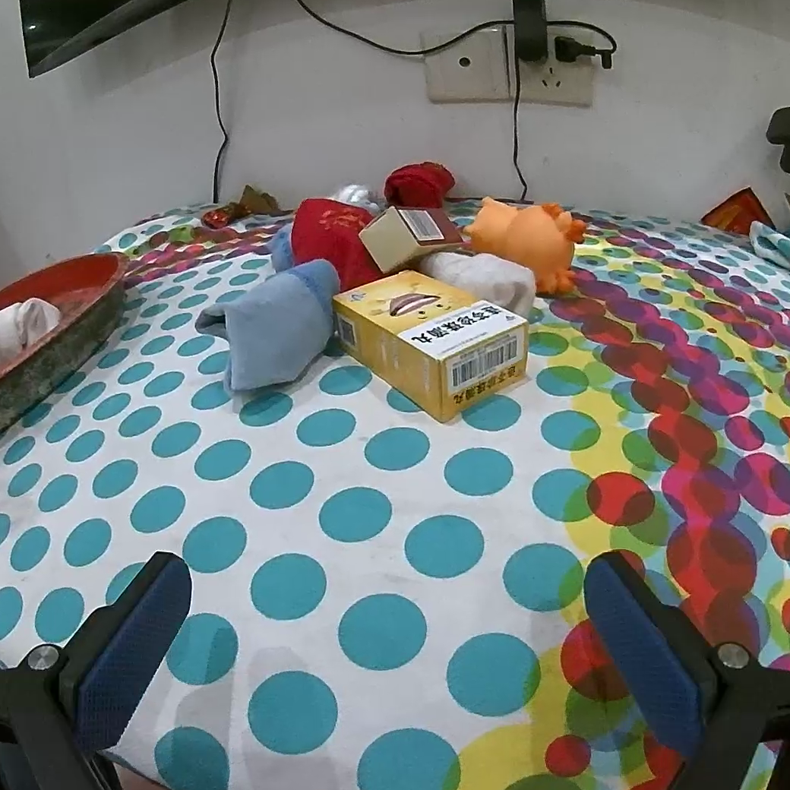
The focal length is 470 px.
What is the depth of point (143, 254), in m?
0.459
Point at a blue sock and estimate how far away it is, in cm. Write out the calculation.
Location: (281, 324)
Edge pixels: (258, 284), (301, 373)
Size in pixels = √((301 - 258)² + (373 - 284)²) = 99 px
Real size ≈ 4.7 cm
Distance from the camera = focal length × real size / size in pixels = 470 × 4.7 / 99 = 22.3 cm
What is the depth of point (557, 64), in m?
0.339
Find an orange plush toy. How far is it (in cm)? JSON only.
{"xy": [538, 239], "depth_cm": 25.5}
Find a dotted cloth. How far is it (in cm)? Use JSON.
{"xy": [387, 677], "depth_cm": 11.3}
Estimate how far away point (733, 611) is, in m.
0.106
